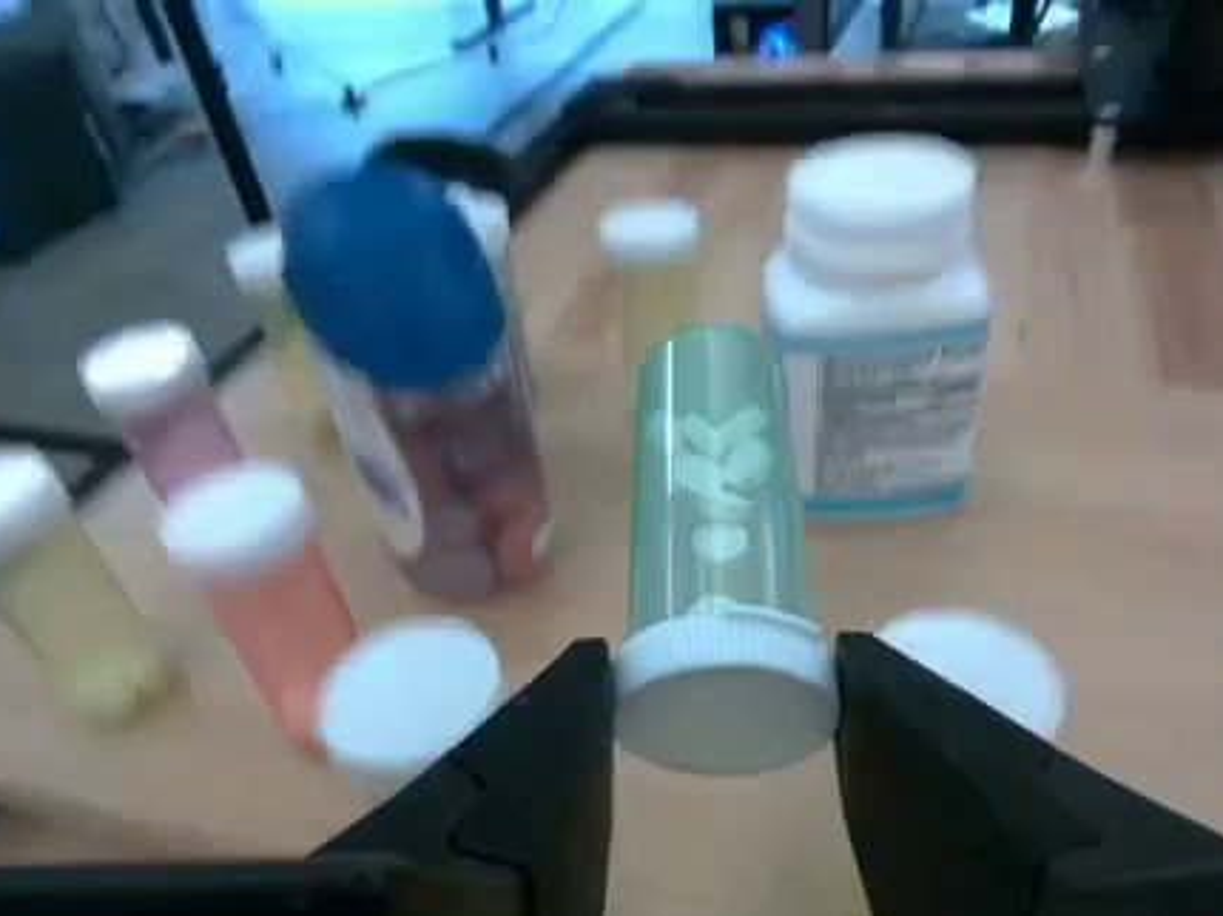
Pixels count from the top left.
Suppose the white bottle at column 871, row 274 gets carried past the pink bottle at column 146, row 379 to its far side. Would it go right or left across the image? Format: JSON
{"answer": "left"}

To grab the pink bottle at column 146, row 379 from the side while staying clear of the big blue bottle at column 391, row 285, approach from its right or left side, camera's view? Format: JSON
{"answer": "left"}

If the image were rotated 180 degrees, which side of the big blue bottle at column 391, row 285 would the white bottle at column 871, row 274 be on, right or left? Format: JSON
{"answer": "left"}

